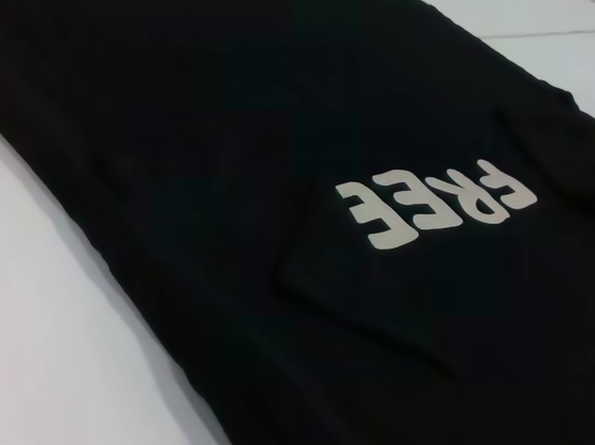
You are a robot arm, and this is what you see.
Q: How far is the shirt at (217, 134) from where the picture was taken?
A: Close to 14.4 inches.
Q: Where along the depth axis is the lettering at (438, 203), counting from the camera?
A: It's 14.8 inches away.
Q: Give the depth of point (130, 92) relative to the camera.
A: It's 14.8 inches away.
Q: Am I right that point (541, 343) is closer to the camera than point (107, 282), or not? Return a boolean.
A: False
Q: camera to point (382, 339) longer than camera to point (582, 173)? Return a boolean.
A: False
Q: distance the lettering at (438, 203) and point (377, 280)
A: 3.7 inches
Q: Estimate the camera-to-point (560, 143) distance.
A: Roughly 19.0 inches from the viewpoint.
